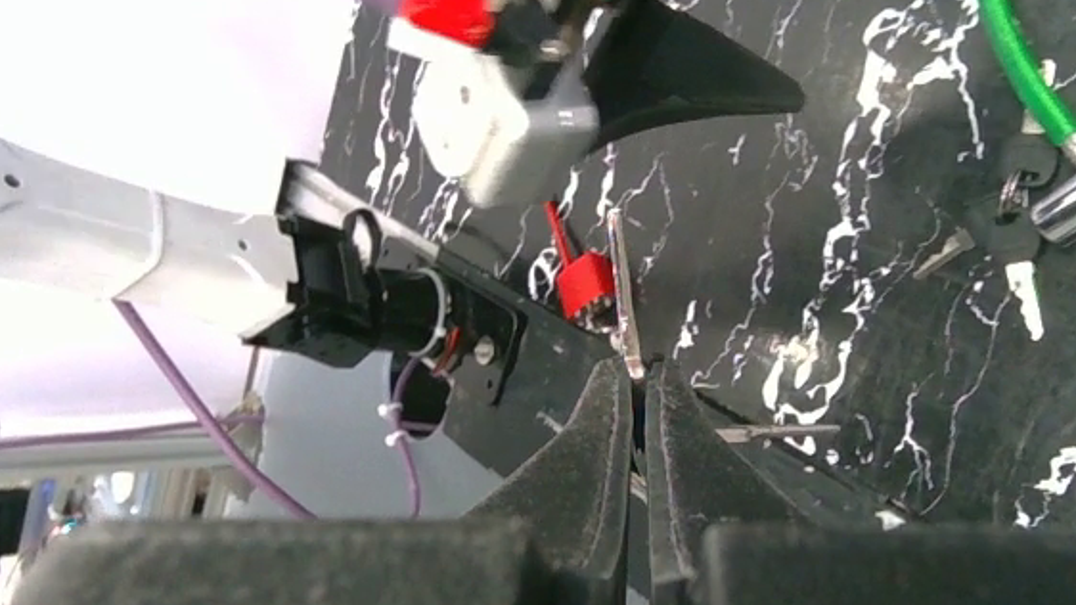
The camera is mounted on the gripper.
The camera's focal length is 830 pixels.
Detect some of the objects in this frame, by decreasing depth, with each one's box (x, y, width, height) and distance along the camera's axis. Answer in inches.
key: [996, 132, 65, 58], 13.4 in
key: [969, 201, 74, 140], 13.4 in

